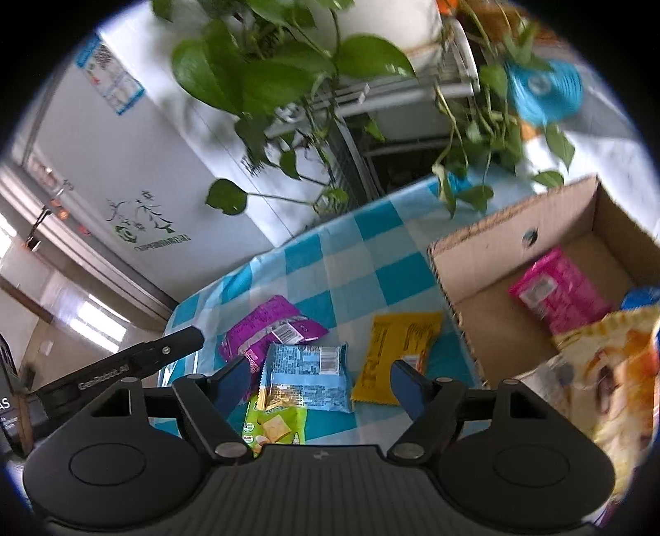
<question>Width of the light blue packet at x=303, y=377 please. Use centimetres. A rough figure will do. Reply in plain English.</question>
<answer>The true width of the light blue packet at x=303, y=377 is 8 cm.</answer>
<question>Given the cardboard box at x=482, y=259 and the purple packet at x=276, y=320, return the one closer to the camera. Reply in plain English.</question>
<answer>Measured from the camera, the closer of the cardboard box at x=482, y=259 and the purple packet at x=276, y=320 is the cardboard box.</answer>
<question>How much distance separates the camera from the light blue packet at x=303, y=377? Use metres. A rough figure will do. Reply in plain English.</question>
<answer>Looking through the camera, the light blue packet at x=303, y=377 is about 0.26 m away.</answer>
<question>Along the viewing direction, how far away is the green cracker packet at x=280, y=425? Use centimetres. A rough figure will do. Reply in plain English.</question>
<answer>The green cracker packet at x=280, y=425 is at a depth of 26 cm.</answer>
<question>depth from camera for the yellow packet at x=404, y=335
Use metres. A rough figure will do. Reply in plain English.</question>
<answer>The yellow packet at x=404, y=335 sits 0.26 m from the camera.</answer>
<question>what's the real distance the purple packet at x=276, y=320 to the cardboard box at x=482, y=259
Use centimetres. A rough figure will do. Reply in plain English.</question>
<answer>Going straight from the purple packet at x=276, y=320 to the cardboard box at x=482, y=259 covers 21 cm.</answer>
